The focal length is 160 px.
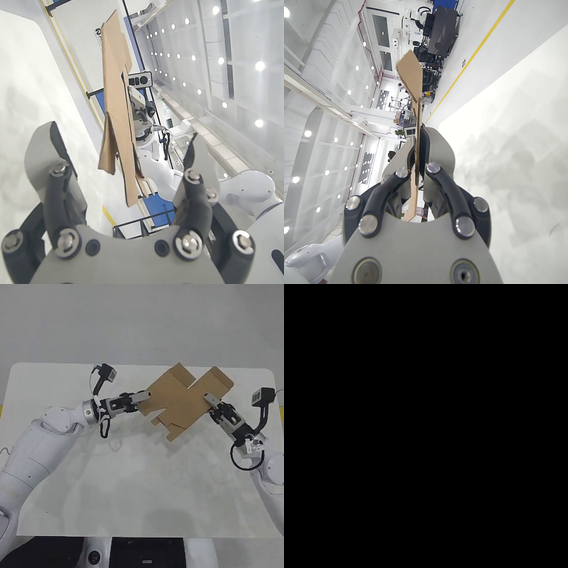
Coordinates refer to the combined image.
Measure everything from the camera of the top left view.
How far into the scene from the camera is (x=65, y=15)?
222.8 cm

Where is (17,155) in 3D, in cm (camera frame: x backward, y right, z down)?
(-24.4, -19.9, 2.3)

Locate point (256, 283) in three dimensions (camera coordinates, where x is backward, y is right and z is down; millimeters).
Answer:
(-348, 245, 302)

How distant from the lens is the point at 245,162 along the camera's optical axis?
5055mm

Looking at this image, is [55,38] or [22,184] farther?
[55,38]

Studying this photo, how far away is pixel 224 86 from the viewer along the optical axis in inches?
194.33

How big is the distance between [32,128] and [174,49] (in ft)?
23.488

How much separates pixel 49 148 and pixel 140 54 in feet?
10.227

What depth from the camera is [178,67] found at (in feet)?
21.394

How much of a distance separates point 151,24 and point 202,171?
7.539m

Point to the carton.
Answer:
(116,103)

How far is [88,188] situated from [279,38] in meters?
4.372

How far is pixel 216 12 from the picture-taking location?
414.1cm

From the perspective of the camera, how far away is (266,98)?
377.7cm

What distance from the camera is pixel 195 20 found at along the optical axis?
15.999 feet

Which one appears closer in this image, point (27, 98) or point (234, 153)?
point (27, 98)

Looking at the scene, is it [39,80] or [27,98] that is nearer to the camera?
[27,98]

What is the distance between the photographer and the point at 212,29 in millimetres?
4509
